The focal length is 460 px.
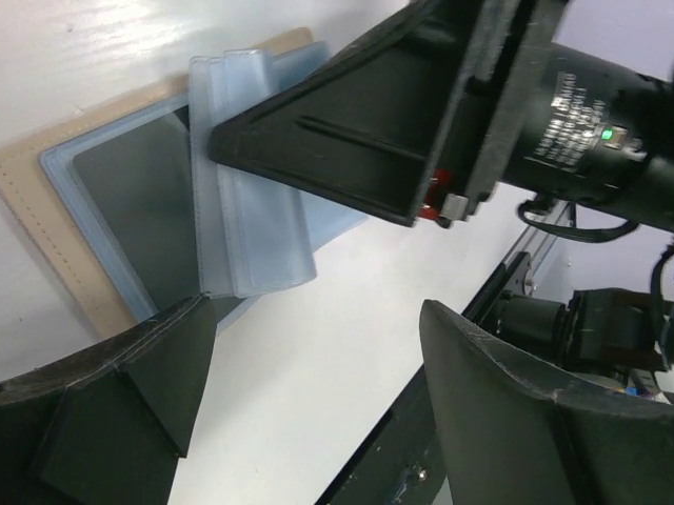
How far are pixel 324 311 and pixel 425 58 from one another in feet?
0.513

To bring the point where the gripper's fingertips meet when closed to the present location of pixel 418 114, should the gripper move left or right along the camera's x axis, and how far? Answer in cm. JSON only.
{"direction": "right", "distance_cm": 3.5}

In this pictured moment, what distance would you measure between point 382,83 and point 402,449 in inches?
11.59

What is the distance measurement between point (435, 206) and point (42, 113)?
0.446 feet

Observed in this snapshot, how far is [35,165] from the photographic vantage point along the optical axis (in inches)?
5.71

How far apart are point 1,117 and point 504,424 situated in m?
0.160

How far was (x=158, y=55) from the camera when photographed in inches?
6.83

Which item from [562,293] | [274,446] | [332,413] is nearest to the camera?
[274,446]

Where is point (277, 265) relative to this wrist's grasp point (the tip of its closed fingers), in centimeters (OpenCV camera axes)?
(-1.8, -1.3, 4.5)

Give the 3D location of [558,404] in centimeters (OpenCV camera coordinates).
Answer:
(3.1, 2.2, 6.5)

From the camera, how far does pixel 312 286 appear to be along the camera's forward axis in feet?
0.840

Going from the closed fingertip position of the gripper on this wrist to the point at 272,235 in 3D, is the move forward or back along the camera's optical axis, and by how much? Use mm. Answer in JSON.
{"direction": "forward", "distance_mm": 41}

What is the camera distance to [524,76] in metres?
0.148

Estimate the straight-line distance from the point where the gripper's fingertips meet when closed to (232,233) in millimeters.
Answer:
56

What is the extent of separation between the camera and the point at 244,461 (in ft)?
0.752

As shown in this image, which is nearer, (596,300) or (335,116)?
(335,116)

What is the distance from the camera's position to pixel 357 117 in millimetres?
159

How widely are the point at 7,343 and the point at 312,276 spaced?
0.115 metres

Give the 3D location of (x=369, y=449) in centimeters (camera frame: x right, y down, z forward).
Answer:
(2.2, 13.9, 32.0)

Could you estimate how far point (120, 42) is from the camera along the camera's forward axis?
16.2 cm

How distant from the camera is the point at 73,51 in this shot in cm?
15.1

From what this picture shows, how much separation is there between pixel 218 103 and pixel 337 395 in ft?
0.622

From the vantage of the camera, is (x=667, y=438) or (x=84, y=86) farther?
(x=84, y=86)

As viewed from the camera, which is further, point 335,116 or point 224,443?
point 224,443

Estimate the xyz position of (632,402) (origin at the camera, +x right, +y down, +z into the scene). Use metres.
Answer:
(0.044, 0.023, 0.069)

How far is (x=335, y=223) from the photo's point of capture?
0.253 meters

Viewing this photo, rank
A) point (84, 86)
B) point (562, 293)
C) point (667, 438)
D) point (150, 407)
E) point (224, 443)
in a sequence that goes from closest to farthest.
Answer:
point (667, 438)
point (150, 407)
point (84, 86)
point (224, 443)
point (562, 293)
